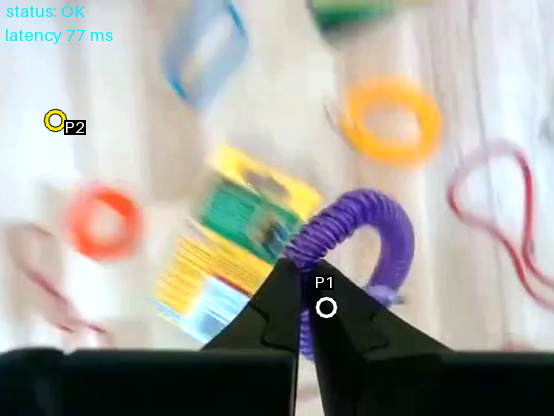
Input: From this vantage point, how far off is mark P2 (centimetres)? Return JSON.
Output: {"estimate_cm": 27.4}
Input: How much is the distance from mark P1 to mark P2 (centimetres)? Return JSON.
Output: {"estimate_cm": 27.7}
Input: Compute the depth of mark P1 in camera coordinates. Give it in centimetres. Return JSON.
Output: {"estimate_cm": 7.7}
